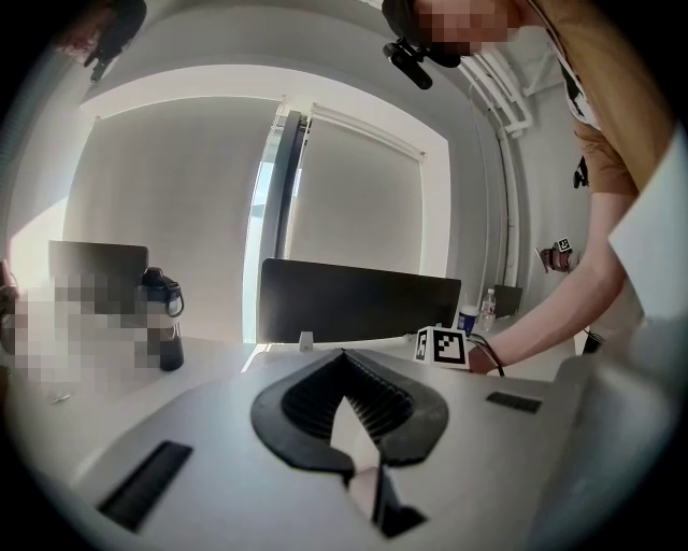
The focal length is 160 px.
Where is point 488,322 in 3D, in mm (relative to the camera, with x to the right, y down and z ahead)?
(780, 268, 673)

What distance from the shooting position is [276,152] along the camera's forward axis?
2.014 ft

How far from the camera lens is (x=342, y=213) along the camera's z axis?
2.251ft

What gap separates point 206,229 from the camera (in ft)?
1.60

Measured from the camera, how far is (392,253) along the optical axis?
2.612 feet

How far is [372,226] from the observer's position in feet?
2.44

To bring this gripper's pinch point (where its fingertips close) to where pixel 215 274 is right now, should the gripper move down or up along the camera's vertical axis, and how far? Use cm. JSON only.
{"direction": "up", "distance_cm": 4.3}

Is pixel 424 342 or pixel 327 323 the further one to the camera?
pixel 327 323

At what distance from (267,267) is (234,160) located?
1.611 ft

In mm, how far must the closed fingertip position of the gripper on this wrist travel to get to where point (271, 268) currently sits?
349

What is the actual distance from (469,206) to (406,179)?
0.43 m

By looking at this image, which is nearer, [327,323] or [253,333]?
[327,323]

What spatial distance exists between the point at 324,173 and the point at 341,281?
496 mm

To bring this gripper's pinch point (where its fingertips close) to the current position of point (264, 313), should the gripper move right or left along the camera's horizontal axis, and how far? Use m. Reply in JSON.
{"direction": "left", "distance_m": 0.216}

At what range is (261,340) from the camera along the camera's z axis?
1.346 feet

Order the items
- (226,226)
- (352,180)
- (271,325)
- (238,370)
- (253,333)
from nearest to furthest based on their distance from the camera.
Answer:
(238,370) < (271,325) < (226,226) < (253,333) < (352,180)

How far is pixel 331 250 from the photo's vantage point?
0.68m

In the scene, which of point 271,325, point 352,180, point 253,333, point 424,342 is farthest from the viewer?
point 352,180

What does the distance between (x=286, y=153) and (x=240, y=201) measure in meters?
0.33

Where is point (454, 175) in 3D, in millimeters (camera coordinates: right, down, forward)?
(600, -518, 694)

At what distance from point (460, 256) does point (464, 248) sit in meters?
0.07

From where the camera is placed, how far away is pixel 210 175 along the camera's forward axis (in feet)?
1.52

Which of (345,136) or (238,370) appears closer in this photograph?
(238,370)

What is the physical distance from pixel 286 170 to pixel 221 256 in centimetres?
46.2

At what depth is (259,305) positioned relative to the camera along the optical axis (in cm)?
39.9

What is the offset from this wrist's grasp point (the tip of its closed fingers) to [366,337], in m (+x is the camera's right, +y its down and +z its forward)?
(0.070, 0.163, 0.403)

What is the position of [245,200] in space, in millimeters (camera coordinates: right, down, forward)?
(-363, -269, 528)
